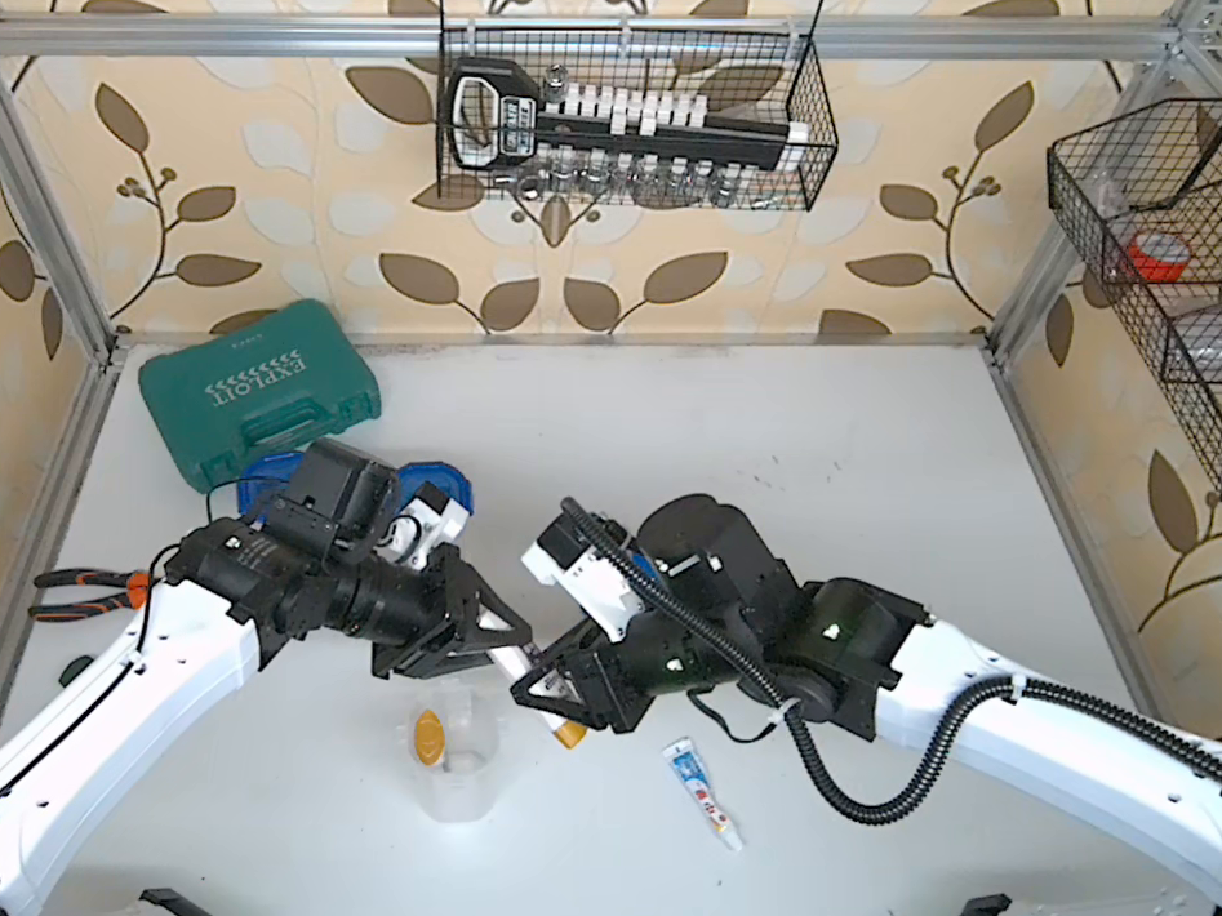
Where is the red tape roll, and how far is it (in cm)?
(1158, 254), 82.6 cm
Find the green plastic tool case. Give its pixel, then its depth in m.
(212, 408), 1.109 m
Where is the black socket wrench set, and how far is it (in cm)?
(547, 125), 86.4 cm
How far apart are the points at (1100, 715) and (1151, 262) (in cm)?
52.7
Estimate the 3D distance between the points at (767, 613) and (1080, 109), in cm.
77.9
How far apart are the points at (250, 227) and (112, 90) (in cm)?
20.9
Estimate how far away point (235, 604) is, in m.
0.535
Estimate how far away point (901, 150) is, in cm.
105.2
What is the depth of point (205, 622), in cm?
52.5
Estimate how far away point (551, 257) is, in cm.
117.8
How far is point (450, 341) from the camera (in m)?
1.255
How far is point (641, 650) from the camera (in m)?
0.646
